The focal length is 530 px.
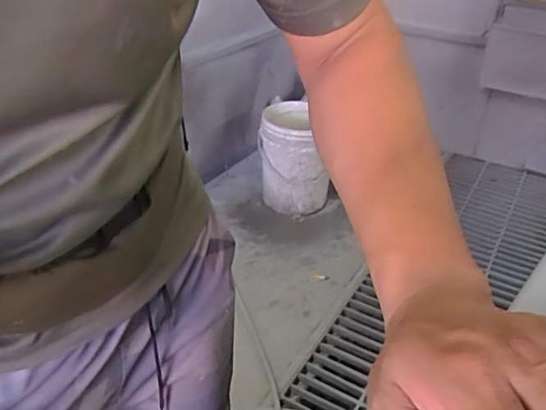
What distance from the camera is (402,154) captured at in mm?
326

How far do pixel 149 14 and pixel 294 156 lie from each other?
152.6cm

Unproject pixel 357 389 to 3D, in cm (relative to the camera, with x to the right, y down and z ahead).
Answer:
(21.8, 47.5, 135.2)

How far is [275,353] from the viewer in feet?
4.644

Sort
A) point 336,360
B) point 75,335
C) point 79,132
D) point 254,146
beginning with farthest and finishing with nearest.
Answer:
point 254,146
point 336,360
point 75,335
point 79,132

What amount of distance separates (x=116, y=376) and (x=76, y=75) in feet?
1.140

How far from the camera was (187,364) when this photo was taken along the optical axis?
573 mm

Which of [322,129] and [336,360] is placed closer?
[322,129]

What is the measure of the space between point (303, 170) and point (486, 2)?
2.803 ft

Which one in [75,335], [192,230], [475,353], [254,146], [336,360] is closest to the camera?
[475,353]

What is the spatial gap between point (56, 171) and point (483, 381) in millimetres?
263

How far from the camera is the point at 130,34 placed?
0.873ft

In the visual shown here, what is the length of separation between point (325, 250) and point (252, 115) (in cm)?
68.5

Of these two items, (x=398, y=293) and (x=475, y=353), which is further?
(x=398, y=293)

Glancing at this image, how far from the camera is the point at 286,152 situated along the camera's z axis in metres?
1.776

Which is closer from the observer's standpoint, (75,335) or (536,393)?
(536,393)

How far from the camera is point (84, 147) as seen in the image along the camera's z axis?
33.2 cm

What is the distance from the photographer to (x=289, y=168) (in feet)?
5.965

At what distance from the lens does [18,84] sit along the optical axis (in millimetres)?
247

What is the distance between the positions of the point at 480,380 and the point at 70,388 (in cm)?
37.8

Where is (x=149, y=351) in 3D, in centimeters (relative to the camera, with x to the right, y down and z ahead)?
(-12.3, 14.6, 52.5)

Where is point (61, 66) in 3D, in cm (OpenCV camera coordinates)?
(-10.1, -6.6, 25.1)

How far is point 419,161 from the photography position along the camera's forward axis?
0.323 m
